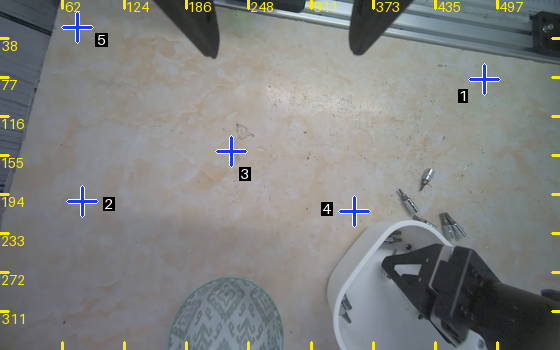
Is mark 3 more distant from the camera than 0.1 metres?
Yes
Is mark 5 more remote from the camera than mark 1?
No
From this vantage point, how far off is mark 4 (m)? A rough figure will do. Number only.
0.29
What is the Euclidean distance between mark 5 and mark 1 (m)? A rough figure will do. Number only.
0.64
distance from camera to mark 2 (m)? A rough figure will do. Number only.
0.26
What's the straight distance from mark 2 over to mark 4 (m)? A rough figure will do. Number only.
0.37
